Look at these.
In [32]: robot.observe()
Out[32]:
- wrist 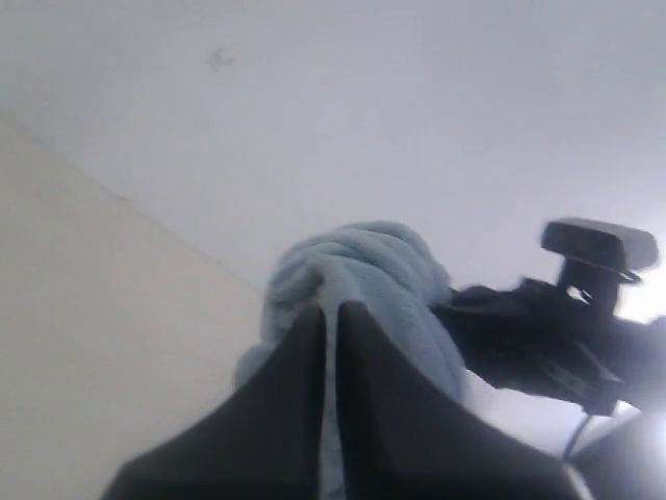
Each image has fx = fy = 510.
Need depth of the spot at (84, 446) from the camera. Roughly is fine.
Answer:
approximately 16in
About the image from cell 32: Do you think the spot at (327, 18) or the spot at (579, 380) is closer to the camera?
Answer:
the spot at (579, 380)
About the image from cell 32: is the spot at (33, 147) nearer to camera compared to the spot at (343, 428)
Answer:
no
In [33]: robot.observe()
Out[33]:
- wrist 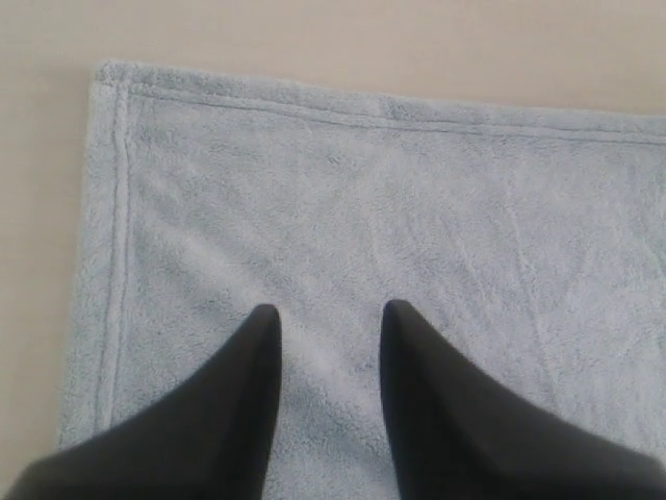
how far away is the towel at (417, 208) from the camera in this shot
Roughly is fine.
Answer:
approximately 12in
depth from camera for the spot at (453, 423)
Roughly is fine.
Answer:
approximately 3in
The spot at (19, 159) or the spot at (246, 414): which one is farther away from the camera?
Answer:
the spot at (19, 159)
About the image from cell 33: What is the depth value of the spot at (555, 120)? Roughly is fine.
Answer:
approximately 14in
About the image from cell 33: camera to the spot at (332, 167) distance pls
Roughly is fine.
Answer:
approximately 12in
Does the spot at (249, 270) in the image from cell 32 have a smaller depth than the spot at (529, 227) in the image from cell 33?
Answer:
no
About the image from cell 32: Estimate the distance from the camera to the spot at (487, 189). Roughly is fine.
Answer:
approximately 34in
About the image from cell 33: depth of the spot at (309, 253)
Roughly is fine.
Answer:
approximately 11in
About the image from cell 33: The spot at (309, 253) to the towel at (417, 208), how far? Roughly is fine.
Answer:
approximately 3in
